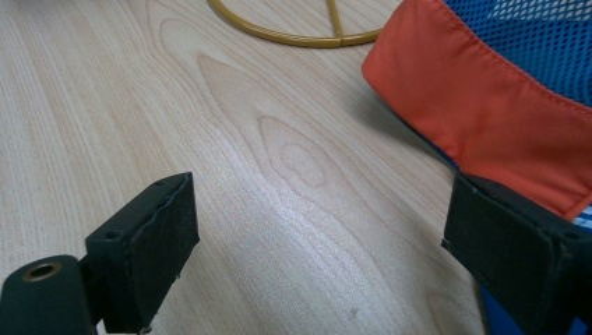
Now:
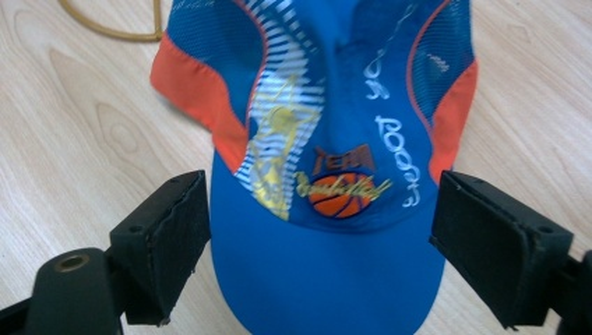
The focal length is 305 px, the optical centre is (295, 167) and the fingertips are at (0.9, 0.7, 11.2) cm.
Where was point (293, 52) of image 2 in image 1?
out of view
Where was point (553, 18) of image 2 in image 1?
out of view
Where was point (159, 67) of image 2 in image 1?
[398, 45]
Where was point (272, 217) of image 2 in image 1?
out of view
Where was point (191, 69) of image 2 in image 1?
[456, 46]
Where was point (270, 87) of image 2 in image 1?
out of view
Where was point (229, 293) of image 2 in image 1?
out of view
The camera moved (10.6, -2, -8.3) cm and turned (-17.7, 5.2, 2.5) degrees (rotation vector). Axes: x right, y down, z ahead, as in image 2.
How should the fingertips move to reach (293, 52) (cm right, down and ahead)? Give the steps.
Same point in image 1: out of view, so can't triangulate
Depth by eye ≈ 14.0 cm
Right of the camera = (x − centre x) × depth / focal length = (293 − 295) × 14.0 / 305 = -0.1 cm
Down from the camera = (y − centre y) × depth / focal length = (52 − 167) × 14.0 / 305 = -5.3 cm
Offset = (right, down, depth) − fingertips = (-0.1, -5.3, 14.0) − (0.9, 0.7, 11.2) = (-1.0, -6.0, 2.8) cm
Between the fingers? no
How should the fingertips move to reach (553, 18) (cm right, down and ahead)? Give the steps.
Same point in image 1: out of view, so can't triangulate
Depth by eye ≈ 24.3 cm
Right of the camera ≈ 20.8 cm
Down from the camera ≈ -11.9 cm
Offset = (right, down, depth) − fingertips = (20.8, -11.9, 24.3) − (0.9, 0.7, 11.2) = (19.9, -12.6, 13.1) cm
Between the fingers? no
